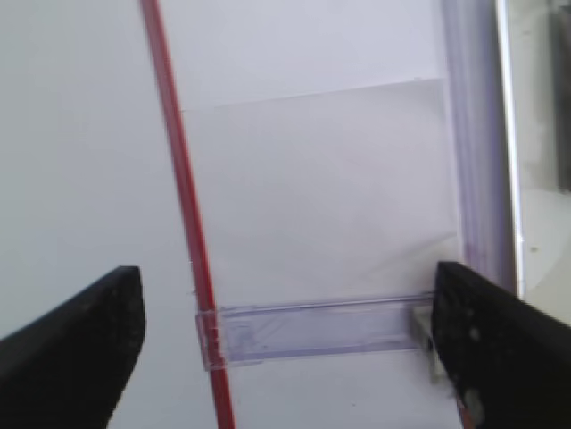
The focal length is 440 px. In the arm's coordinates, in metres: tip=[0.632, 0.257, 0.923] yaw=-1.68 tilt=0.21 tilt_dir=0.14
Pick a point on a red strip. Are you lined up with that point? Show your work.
Red strip: at (189, 194)
Where the gripper would land: (298, 200)
Gap right in the image ≈ -0.067 m
Gap up in the image ≈ 0.003 m
Image right, in the arm's axes = (cos(yaw), sin(yaw)) = (cos(-1.68), sin(-1.68)) = (-0.109, -0.994)
Image up, in the arm's axes = (-sin(yaw), cos(yaw)) = (0.994, -0.109)
Move = gap right · image right + gap up · image up = -0.067 · (-0.109, -0.994) + 0.003 · (0.994, -0.109) = (0.010, 0.066) m
Target = tip + move = (0.632, 0.257) + (0.010, 0.066) = (0.642, 0.323) m
Distance to move = √(0.010² + 0.066²) = 0.067 m
Lined up (within 0.02 m)? 0.067 ≥ 0.02, so no
